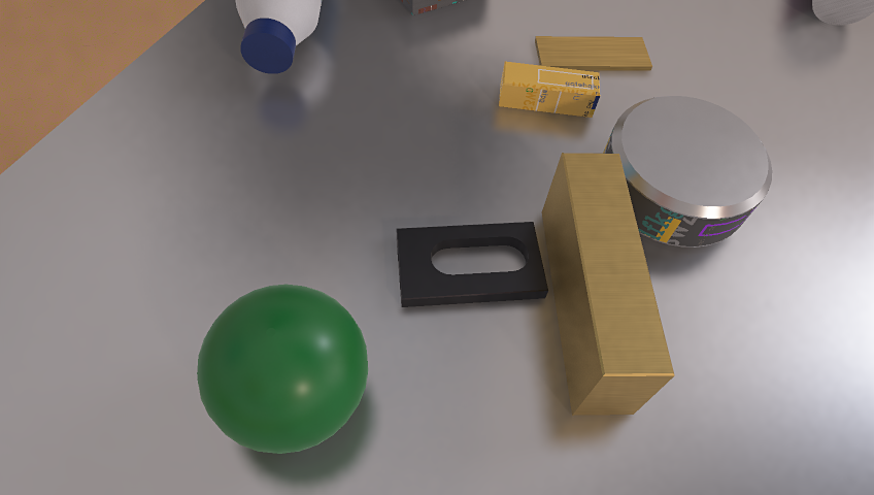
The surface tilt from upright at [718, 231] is 0 deg.
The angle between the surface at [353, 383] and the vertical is 21 deg.
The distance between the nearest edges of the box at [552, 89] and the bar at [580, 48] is 0.7 in.
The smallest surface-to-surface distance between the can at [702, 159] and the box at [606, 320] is 0.4 in.
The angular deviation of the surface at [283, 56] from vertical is 0 deg.
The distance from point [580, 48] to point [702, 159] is 5.2 in.
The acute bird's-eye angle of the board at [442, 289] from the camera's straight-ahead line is 80 deg.
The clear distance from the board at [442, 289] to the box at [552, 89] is 3.5 in.
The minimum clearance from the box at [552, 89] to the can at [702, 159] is 0.9 in.
